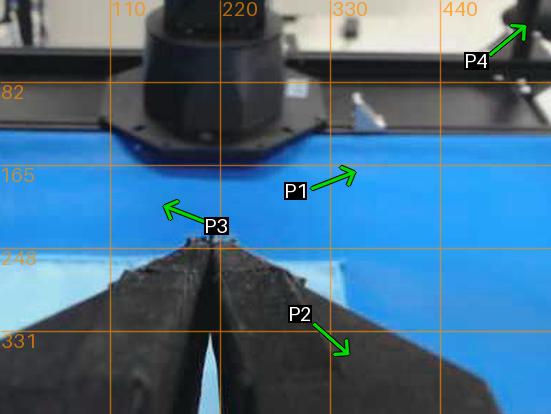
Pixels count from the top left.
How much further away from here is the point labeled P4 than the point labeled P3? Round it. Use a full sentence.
The point labeled P4 is more remote from the camera than the point labeled P3 by 0.24m.
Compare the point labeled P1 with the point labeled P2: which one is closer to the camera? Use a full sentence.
Of the two, the point labeled P1 and the point labeled P2, the one nearest the camera is the point labeled P2.
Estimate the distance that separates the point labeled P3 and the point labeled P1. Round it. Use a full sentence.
Between the point labeled P3 and the point labeled P1, the distance is 0.17m.
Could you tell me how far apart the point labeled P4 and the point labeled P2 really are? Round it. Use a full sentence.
distance from the point labeled P4 to the point labeled P2 is roughly 0.92m
